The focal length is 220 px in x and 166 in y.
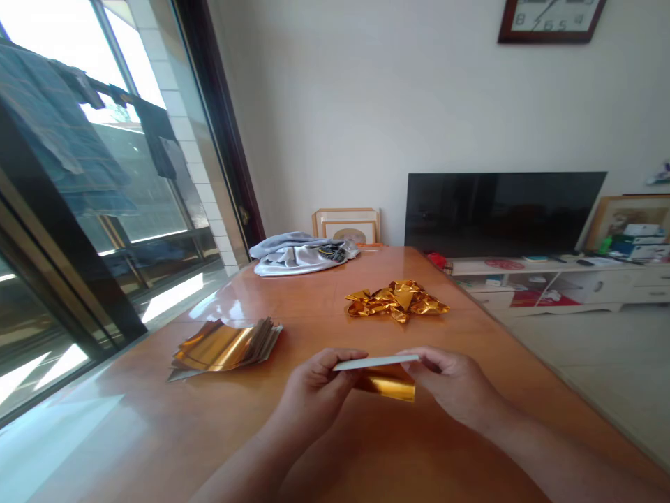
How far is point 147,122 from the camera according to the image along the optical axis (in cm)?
215.5

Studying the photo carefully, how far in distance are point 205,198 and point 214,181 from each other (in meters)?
0.178

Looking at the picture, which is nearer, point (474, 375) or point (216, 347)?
point (474, 375)

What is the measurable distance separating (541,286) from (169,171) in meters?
3.526

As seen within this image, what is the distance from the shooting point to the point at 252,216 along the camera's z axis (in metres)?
1.500

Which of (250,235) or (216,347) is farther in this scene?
(250,235)

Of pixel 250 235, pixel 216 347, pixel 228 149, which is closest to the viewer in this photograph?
pixel 216 347

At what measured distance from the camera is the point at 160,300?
253.3 centimetres

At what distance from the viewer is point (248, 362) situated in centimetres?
39.9

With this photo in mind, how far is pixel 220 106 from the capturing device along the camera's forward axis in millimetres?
1224

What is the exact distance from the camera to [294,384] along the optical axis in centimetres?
25.3

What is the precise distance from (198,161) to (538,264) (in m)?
2.267

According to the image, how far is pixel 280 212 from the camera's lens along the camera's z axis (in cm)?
173.3

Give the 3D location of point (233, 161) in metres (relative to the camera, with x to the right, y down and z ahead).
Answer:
(-0.526, -0.637, 1.322)

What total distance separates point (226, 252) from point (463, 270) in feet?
5.335

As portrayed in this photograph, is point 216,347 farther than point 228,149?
No

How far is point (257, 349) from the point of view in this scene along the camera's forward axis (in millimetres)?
421

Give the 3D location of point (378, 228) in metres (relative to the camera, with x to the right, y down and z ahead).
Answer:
(0.334, -0.232, 1.628)

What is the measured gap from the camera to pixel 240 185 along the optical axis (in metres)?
1.380

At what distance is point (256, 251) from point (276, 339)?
2.251 feet

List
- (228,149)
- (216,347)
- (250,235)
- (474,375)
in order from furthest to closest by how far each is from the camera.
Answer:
(250,235) > (228,149) > (216,347) > (474,375)

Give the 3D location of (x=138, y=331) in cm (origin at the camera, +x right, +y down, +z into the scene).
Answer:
(-60.8, 33.5, 79.8)

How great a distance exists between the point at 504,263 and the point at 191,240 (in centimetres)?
371.8
